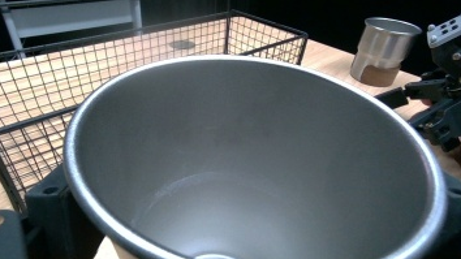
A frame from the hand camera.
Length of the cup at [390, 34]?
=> 4.3 in
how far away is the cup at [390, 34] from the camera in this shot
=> 15.6 in
